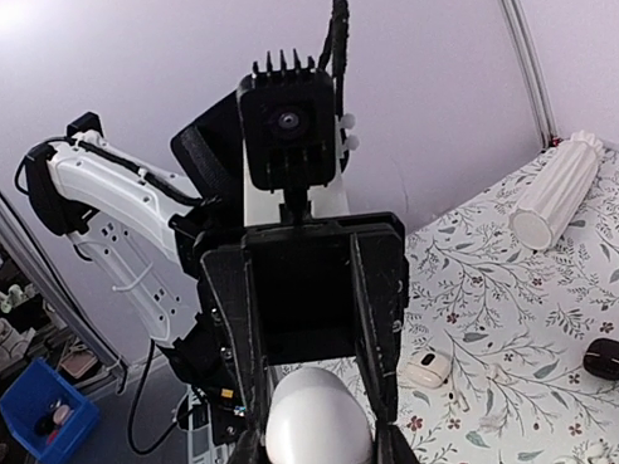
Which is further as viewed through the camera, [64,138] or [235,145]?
[64,138]

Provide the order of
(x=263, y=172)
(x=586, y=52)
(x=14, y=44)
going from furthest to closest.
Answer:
(x=586, y=52), (x=14, y=44), (x=263, y=172)

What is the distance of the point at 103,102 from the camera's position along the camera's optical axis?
62.4 centimetres

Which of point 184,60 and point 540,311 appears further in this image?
point 184,60

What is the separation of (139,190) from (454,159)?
639 mm

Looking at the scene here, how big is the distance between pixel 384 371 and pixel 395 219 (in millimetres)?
87

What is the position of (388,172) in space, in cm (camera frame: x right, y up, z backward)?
(14.6, 11.0, -78.5)

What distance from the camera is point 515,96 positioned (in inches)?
30.81

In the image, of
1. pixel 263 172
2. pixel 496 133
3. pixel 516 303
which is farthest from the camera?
pixel 496 133

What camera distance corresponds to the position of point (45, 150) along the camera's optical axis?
0.365 m

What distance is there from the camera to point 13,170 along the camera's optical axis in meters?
0.622

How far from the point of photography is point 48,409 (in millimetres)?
768

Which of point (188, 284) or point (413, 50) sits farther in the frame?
point (413, 50)

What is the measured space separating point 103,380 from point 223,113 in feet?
2.546

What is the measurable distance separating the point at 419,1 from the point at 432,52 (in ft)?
0.316

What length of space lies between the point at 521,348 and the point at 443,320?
124 mm

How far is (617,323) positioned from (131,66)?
2.529 feet

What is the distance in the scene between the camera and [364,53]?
0.692 metres

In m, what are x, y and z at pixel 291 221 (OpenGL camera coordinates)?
(-0.009, 0.005, -0.201)

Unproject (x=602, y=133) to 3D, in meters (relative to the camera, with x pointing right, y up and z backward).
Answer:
(0.549, 0.183, -0.663)

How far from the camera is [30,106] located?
592mm

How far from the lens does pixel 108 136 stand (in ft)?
2.120

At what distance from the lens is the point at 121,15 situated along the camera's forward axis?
57.8 cm
